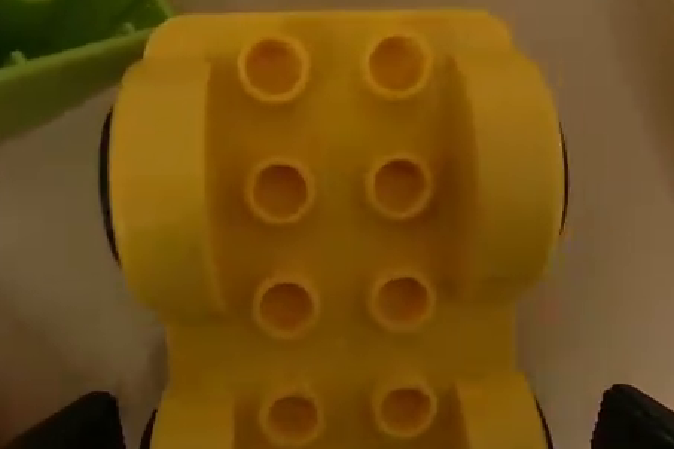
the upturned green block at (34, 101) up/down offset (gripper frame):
50 mm up
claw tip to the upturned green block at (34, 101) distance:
70 mm
